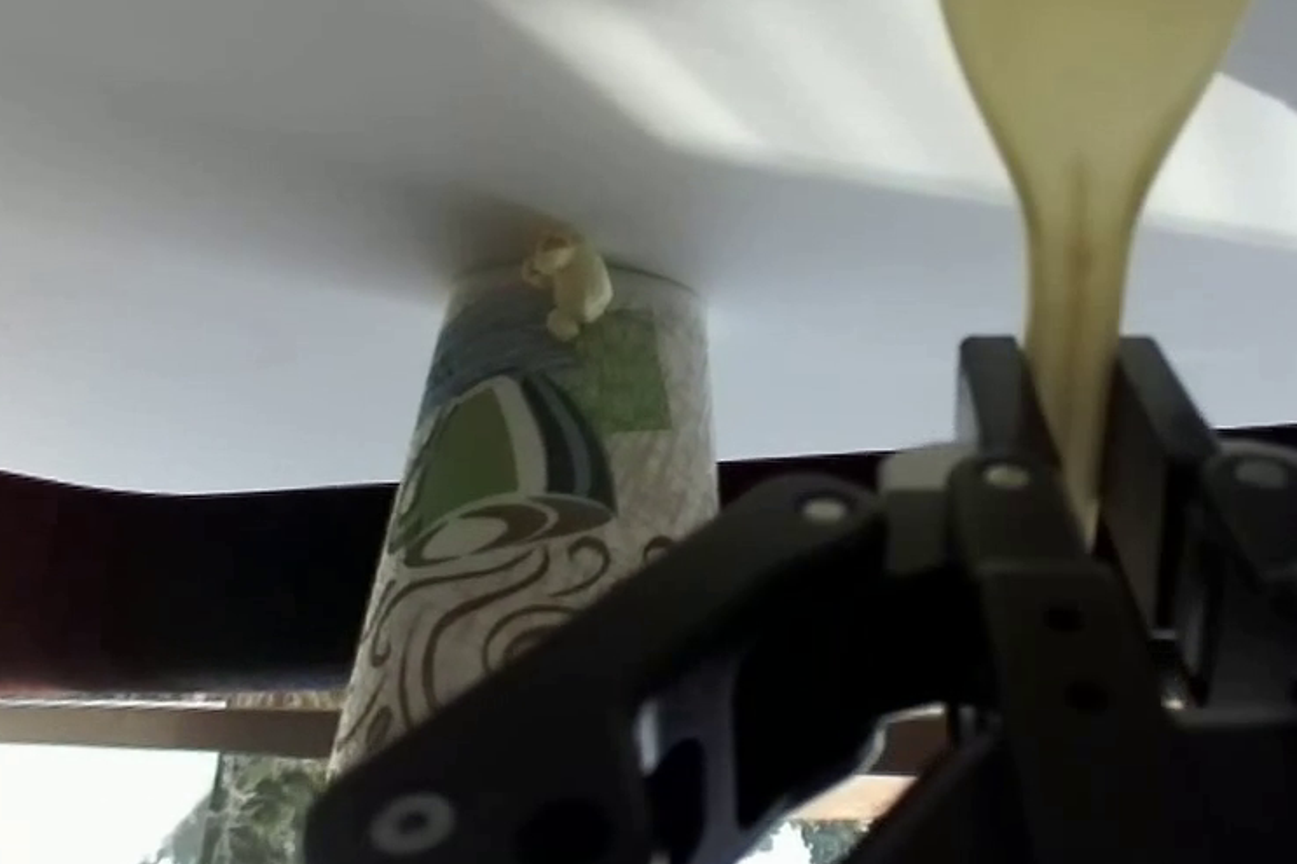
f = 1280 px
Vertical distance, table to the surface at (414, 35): 0 mm
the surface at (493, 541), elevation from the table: 59 mm
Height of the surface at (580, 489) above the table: 48 mm
